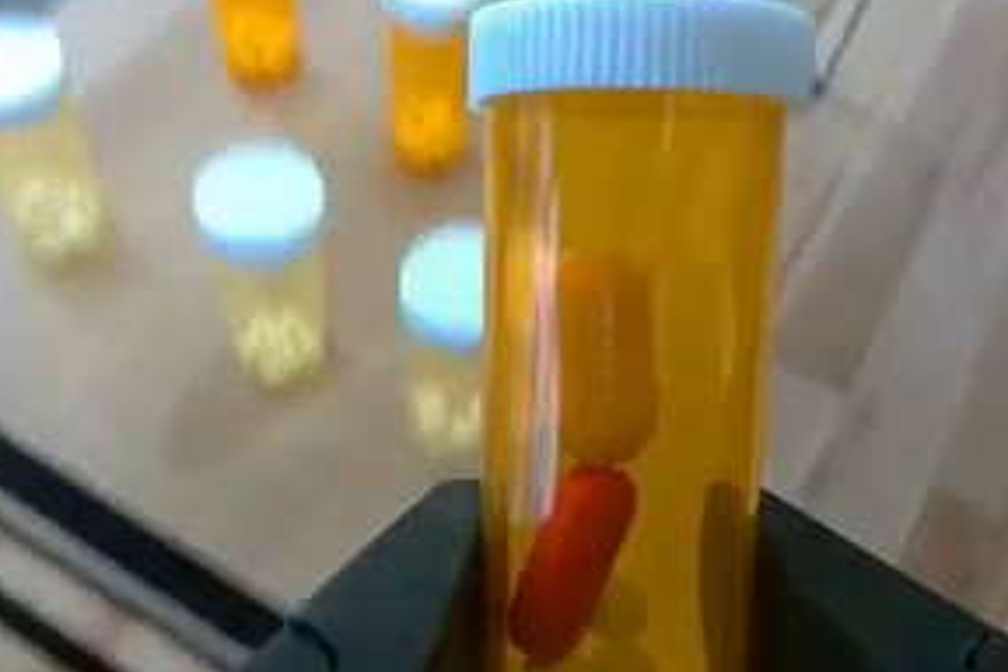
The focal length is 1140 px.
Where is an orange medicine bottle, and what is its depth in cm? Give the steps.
Position in the image: (621, 369)
Edge pixels: (484, 416), (764, 416)
Apparent size = 764 - 484 = 280 px
True size: about 2.2 cm
Depth = focal length * true size / apparent size = 1140 * 2.2 / 280 = 9.0 cm
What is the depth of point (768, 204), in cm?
8.8
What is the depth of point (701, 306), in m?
0.085
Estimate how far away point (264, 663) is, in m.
0.069
